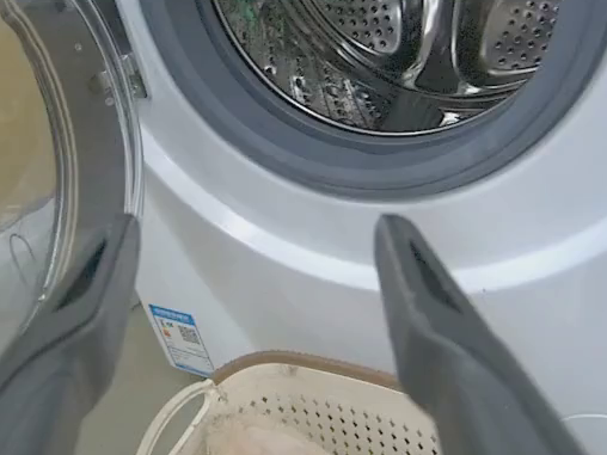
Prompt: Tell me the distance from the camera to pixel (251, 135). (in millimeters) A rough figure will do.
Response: 493

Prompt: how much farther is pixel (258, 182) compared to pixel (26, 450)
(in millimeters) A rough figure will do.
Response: 451

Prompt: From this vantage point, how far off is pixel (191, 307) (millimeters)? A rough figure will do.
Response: 647

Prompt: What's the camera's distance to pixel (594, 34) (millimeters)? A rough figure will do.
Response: 336

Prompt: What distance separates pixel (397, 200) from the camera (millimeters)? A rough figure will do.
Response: 461

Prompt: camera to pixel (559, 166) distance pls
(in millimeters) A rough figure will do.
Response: 392

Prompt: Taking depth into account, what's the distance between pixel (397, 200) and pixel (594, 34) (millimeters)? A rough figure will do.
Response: 178

